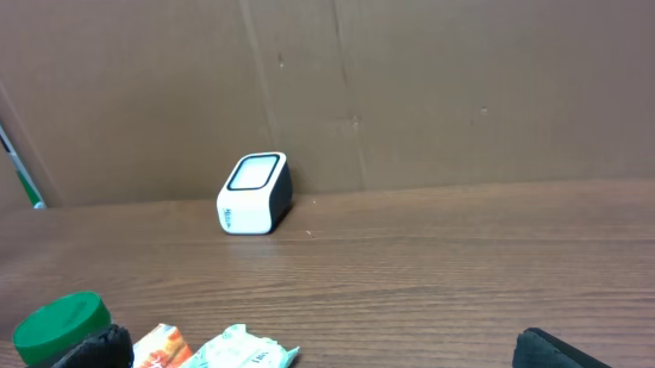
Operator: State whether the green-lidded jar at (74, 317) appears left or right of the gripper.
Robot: left
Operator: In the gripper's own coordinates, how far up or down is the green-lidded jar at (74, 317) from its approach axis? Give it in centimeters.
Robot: 14.5 centimetres down
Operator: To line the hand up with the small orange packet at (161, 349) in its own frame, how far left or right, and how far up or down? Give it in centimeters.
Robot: 14.0 centimetres to the left, 16.8 centimetres down
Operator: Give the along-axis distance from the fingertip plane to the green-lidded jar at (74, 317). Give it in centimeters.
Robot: ~17.5 centimetres
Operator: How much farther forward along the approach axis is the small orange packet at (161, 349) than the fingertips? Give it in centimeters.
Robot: ~16.4 centimetres
